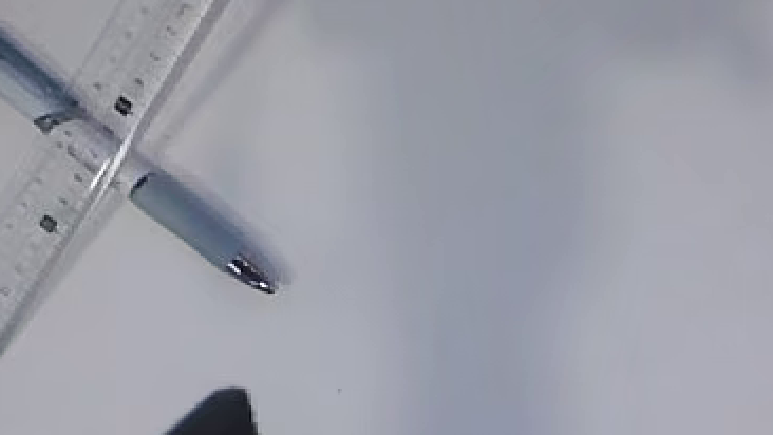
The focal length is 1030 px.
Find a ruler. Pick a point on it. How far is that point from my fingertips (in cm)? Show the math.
Where the fingertips would meet: at (515, 414), depth ≈ 12.1 cm
Ruler: at (163, 20), depth ≈ 32.1 cm
Ahead = object depth − fingertip depth = 32.1 − 12.1 = 20.0 cm
Right of the fingertips ≈ -11.0 cm
Down from the fingertips ≈ -8.0 cm
Distance = √(ahead² + right² + down²) = √(20.0² + (-11.0)² + (-8.0)²) = 24.2 cm
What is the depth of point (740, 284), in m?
0.32
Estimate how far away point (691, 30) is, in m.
0.32
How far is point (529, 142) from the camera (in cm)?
32.7
